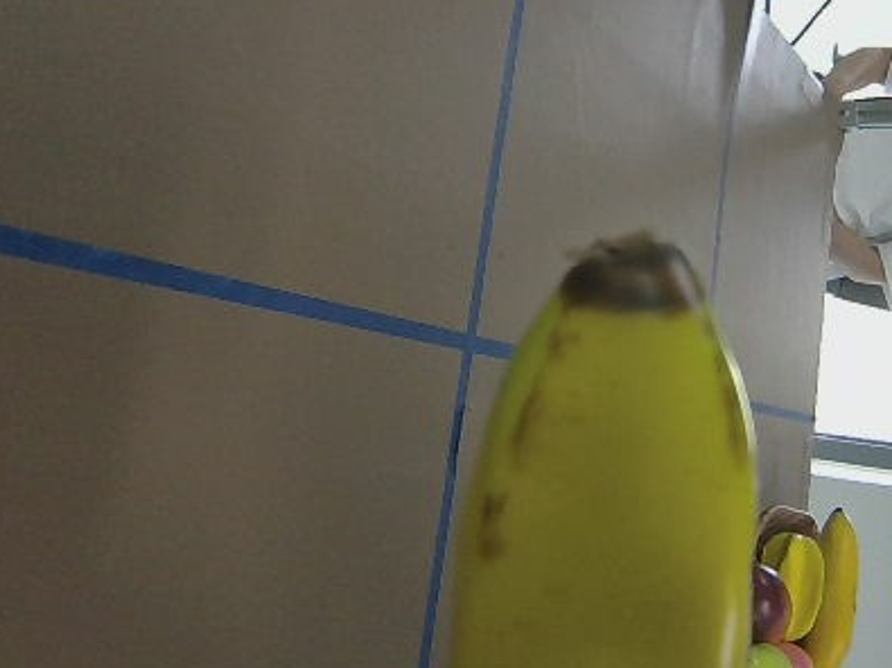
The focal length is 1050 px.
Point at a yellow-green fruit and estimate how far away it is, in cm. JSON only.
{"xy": [798, 558], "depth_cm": 101.8}
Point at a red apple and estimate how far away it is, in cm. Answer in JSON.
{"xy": [777, 599], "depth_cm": 95.1}
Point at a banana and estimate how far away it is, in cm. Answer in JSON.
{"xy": [827, 642], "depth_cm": 103.3}
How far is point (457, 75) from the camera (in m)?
0.606
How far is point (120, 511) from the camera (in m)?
0.413
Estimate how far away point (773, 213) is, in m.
1.111
